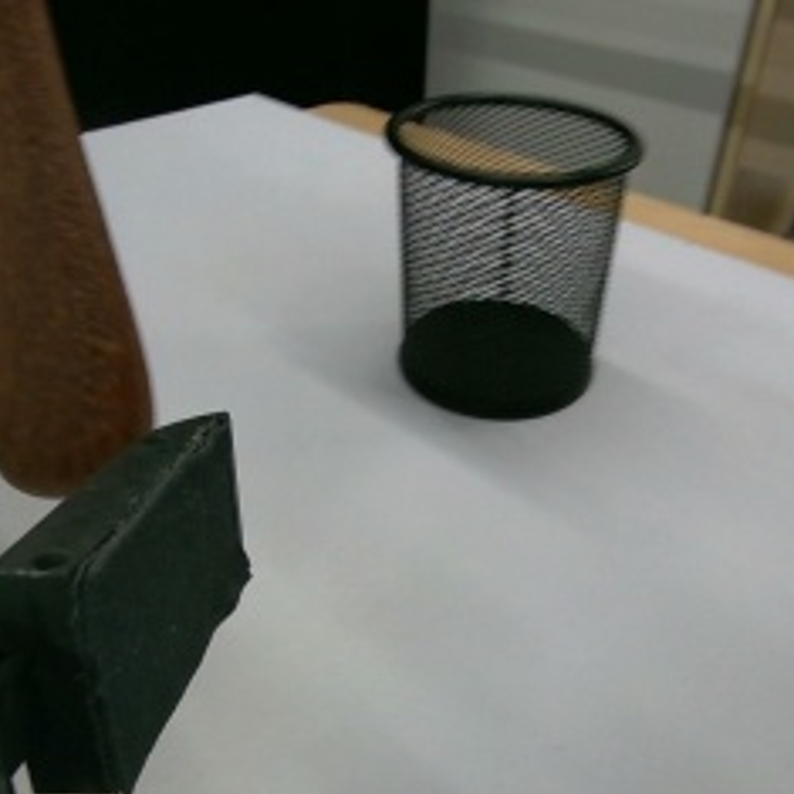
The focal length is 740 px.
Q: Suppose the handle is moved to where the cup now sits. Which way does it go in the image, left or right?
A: Right.
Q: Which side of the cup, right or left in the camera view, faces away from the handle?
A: Right.
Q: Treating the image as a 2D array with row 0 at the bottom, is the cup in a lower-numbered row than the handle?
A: No.
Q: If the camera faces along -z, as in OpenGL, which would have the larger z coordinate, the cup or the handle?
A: The handle.
